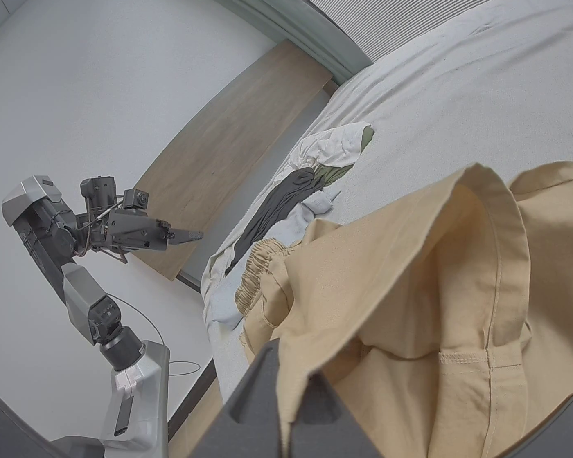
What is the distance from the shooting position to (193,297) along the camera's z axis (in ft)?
3.313

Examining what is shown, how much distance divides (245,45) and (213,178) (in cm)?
91.3

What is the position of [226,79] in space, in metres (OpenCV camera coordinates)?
(-0.329, -0.835, 1.013)

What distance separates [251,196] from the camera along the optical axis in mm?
1048

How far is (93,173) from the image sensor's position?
0.764 m

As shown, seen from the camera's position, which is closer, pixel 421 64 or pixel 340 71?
pixel 421 64

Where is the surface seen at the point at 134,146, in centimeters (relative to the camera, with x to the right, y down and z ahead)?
(-72.7, -39.7, 84.3)

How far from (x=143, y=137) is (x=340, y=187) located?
3.216 feet

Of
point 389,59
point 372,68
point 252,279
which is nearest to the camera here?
point 252,279

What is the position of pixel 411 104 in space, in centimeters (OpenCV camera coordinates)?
(26.6, -26.3, 37.4)

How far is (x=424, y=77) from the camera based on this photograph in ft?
1.276

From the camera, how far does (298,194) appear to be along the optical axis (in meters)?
0.508

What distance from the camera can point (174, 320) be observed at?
0.967 meters

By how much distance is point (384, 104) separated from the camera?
0.480 m

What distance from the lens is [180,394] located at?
96.2cm

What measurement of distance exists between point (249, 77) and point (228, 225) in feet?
2.643

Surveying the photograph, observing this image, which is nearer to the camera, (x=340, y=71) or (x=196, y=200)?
(x=196, y=200)

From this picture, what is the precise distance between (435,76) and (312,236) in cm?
47.3

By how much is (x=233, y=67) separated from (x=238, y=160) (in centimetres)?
61.0

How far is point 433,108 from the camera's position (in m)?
0.305

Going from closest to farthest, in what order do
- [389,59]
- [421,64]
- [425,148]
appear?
1. [425,148]
2. [421,64]
3. [389,59]

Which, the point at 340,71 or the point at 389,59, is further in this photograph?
the point at 340,71

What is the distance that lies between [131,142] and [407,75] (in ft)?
3.772
